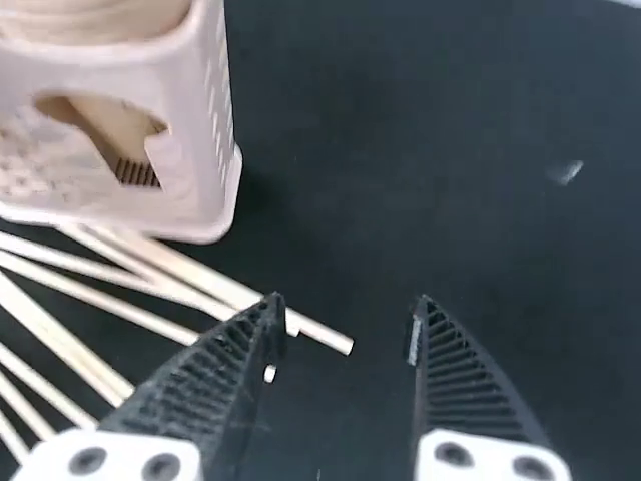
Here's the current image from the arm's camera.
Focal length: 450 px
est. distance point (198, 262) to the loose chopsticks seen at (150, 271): 28 millimetres
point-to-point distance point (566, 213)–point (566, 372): 99 millimetres
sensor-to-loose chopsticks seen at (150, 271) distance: 272 millimetres
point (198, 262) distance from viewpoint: 276 millimetres
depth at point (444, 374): 98 millimetres
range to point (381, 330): 275 millimetres
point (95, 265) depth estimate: 271 millimetres
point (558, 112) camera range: 311 millimetres
